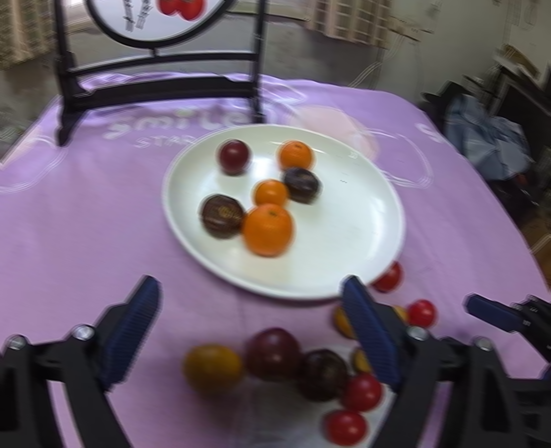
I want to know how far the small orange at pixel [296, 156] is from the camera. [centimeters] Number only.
30.6

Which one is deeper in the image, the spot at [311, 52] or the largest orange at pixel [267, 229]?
spot at [311, 52]

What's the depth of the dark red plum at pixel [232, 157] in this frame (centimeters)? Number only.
28.8

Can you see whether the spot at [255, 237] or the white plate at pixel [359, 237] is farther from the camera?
white plate at pixel [359, 237]

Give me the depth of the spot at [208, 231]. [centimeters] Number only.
23.6

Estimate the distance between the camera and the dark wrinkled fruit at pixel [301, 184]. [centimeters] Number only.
28.0

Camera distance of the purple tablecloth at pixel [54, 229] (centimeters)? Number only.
21.3

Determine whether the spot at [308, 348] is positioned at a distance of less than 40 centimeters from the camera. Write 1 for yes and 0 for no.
1

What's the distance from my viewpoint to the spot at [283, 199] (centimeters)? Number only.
26.2

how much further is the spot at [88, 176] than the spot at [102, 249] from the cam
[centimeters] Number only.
5.4

